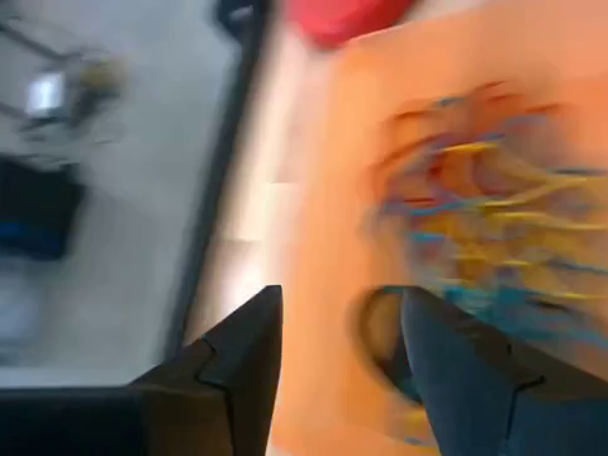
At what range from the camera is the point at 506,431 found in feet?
0.198

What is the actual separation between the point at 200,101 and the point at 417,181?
200.7 cm

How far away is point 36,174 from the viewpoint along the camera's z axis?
2267mm

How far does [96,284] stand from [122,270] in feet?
0.768

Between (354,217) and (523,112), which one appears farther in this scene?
(354,217)

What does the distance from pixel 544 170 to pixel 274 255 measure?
0.207 meters

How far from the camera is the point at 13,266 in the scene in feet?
8.484

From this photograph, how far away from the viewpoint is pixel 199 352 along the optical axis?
6.8 cm

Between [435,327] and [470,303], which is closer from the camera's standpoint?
[435,327]

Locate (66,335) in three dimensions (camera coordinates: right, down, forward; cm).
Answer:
(-130.7, 59.0, 224.3)

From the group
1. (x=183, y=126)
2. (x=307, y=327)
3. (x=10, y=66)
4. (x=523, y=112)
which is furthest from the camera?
(x=10, y=66)

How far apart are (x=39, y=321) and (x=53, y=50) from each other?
2.002 m

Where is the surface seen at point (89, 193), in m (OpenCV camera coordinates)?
(-1.313, -0.213, 2.507)

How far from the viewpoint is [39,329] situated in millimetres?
2426

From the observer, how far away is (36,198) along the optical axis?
2264 mm

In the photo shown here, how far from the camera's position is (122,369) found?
1876 mm

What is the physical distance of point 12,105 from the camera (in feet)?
9.433

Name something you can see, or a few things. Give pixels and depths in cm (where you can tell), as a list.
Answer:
- bin [328,228]: 32.2 cm
- bands [506,241]
